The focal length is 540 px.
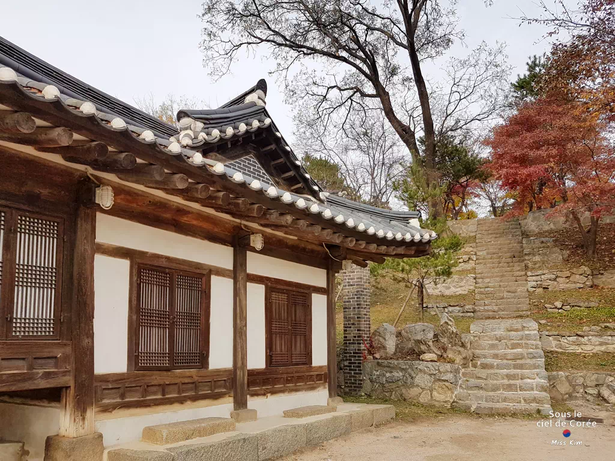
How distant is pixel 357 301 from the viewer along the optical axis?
43.3 ft

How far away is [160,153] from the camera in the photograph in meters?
4.84

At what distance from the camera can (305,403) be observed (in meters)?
9.23

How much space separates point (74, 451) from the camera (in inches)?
203

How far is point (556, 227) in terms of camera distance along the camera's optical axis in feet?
76.6

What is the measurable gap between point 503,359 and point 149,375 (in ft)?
31.1

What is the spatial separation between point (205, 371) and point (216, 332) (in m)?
0.55

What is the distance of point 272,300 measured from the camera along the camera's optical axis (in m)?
8.66

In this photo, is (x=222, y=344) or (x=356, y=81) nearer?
(x=222, y=344)

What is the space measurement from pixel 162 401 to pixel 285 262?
3.32 metres

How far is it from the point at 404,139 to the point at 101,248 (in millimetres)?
20383

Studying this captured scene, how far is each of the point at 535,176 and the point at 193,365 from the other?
17.1 metres

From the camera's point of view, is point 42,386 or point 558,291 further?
point 558,291

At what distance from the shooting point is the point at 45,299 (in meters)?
5.16

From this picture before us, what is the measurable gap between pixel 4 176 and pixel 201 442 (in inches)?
135

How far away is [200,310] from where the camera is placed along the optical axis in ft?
23.3

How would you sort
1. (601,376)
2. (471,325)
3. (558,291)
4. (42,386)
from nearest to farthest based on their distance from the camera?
1. (42,386)
2. (601,376)
3. (471,325)
4. (558,291)

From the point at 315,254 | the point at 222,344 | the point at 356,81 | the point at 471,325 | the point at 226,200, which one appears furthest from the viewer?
the point at 356,81

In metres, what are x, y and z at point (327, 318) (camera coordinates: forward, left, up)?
(10.08, -0.37, -1.65)

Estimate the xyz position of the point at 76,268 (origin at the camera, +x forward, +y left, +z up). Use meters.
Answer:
(5.39, 2.32, -0.38)

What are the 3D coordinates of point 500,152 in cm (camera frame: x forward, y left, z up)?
(2222, -800, 325)

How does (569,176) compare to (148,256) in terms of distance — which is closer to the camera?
(148,256)

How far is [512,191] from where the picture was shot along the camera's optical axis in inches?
1027
